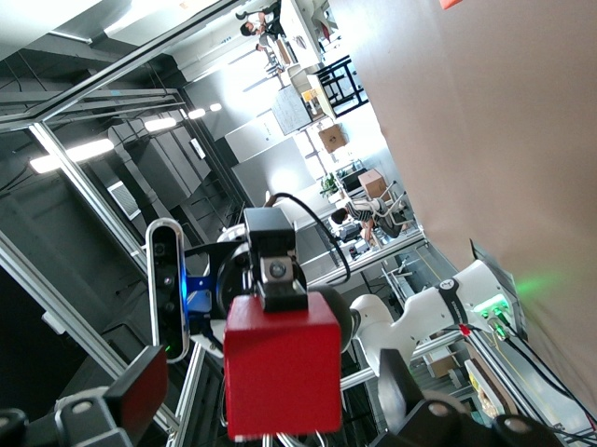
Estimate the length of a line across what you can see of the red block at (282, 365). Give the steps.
Physical span ≈ 4.9 cm
Edge pixels: (225, 368), (340, 364)
Span in the image = sqrt((340 - 225)^2 + (368 - 364)^2) = 115 px
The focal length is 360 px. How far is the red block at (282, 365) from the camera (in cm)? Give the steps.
Distance from the camera = focal length * physical span / span in the image = 360 * 4.9 / 115 = 15.3 cm
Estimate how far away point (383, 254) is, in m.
1.688
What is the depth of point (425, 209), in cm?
136.6
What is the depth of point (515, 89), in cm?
50.0
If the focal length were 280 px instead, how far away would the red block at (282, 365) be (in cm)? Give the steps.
Distance from the camera = focal length * physical span / span in the image = 280 * 4.9 / 115 = 11.9 cm
